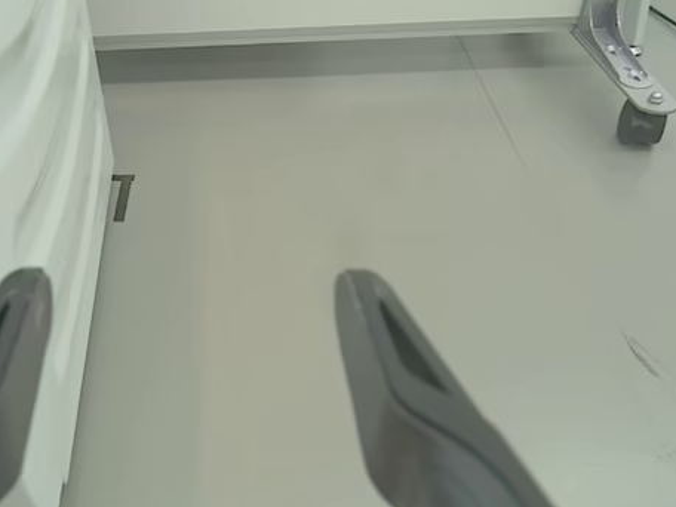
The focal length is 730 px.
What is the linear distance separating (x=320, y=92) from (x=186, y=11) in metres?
0.20

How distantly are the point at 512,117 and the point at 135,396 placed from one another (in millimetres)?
576

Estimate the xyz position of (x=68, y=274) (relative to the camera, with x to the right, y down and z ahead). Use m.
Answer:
(-0.209, 0.016, 0.535)

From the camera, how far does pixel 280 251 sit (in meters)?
0.72

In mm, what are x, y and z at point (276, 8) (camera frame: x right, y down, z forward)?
(-75, -290, 869)

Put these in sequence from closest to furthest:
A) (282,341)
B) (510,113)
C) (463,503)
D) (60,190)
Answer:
(463,503) < (60,190) < (282,341) < (510,113)

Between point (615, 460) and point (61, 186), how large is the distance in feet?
1.50

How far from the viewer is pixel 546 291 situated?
70.2 centimetres

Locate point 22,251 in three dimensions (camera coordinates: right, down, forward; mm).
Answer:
(-192, -3, 415)

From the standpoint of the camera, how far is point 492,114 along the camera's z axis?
930 mm

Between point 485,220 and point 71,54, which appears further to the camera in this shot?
point 485,220

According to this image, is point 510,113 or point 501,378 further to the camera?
point 510,113

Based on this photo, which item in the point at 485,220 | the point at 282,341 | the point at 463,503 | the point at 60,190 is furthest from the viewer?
the point at 485,220

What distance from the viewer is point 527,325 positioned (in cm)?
66.9

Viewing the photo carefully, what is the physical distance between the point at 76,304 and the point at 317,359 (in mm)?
208

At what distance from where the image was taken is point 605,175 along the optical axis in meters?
0.84

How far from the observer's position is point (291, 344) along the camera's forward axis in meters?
0.63

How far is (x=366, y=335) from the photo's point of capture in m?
0.10

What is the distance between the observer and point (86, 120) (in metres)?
0.65

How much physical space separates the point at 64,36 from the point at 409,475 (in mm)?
579

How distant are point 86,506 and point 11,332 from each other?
46.4 cm

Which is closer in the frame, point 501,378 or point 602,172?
point 501,378

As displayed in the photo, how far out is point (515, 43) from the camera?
107.0cm
